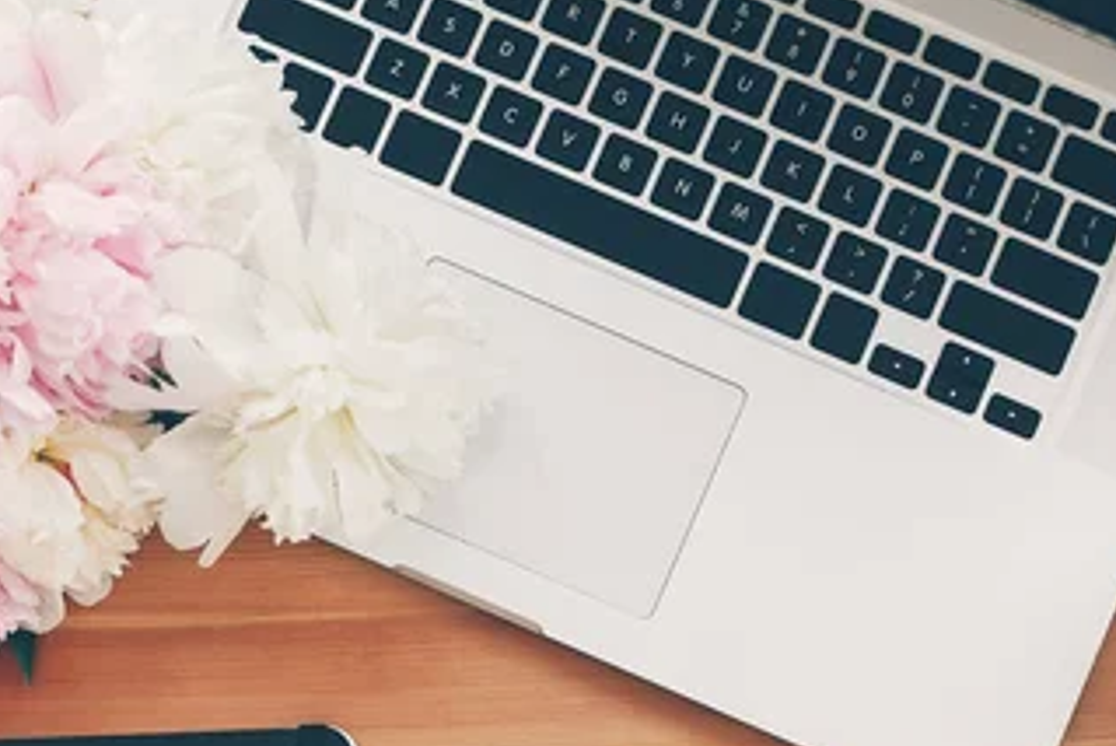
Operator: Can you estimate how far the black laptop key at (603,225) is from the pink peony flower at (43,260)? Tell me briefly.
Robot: The pink peony flower at (43,260) and the black laptop key at (603,225) are 23.1 cm apart.
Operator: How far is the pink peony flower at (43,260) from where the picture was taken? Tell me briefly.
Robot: The distance from the camera to the pink peony flower at (43,260) is 79.3 cm.
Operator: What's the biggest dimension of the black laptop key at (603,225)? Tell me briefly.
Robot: The real-world length of the black laptop key at (603,225) comes to approximately 9.9 cm.
